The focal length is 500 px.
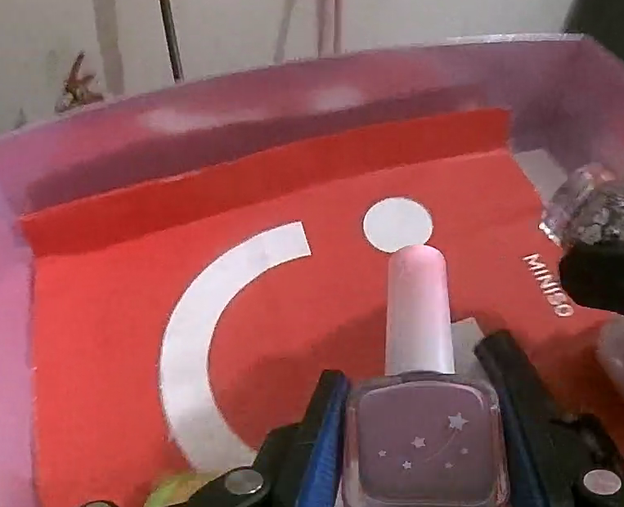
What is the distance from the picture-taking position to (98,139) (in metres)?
0.21

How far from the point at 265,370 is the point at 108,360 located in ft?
0.22

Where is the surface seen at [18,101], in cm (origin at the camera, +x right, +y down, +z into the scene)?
(-75.4, -36.6, 107.0)

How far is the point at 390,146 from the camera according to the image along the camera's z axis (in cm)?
24.3

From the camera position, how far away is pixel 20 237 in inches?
8.56

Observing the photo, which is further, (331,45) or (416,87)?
(331,45)

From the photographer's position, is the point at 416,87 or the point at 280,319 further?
the point at 416,87

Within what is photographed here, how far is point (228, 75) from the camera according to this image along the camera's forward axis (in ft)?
0.68

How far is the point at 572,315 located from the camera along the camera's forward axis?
0.644 feet

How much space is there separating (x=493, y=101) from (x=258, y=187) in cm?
13.3

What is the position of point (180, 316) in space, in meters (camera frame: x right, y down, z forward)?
(-0.057, 0.026, 0.210)

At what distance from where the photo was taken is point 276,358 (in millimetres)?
197

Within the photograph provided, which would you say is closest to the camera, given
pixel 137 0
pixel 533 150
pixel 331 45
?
pixel 533 150

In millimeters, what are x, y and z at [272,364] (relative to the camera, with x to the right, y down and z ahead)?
(-16, 43, 195)

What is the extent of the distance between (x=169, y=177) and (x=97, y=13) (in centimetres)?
99.3

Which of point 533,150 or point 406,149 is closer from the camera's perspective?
point 406,149

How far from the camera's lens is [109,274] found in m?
0.22

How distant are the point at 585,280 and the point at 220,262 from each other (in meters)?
0.15

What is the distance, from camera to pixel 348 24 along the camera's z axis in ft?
3.82

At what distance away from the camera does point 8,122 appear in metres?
1.10

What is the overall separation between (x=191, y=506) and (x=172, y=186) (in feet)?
0.56

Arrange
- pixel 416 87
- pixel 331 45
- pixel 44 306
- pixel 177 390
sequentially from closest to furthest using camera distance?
pixel 177 390 < pixel 44 306 < pixel 416 87 < pixel 331 45

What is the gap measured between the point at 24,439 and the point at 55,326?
0.180ft
